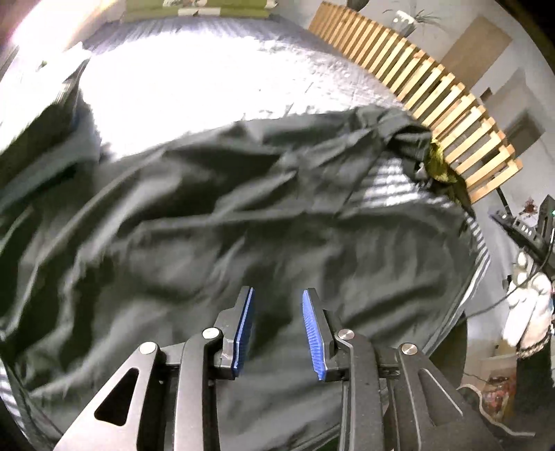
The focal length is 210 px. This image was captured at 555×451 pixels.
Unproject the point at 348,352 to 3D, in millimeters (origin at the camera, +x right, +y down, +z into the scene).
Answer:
(25, 42, 66)

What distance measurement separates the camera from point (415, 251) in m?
0.315

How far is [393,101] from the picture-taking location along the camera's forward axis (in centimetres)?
71.2

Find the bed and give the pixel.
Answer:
(194, 90)

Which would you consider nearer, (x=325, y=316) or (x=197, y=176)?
(x=325, y=316)

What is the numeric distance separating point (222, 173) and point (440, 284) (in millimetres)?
389

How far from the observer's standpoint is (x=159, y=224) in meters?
0.187

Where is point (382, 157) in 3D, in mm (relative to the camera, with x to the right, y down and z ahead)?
(206, -157, 374)

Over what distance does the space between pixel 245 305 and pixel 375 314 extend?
21.4 cm

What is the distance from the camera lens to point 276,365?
0.638 ft

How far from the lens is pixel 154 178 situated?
18.8 cm

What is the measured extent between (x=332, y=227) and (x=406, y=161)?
278mm

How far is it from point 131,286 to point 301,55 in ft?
3.107

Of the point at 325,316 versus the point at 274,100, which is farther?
the point at 274,100

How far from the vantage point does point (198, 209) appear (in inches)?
8.49

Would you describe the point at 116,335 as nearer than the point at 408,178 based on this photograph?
Yes

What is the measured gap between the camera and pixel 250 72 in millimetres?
460

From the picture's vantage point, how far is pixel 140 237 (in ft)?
0.577
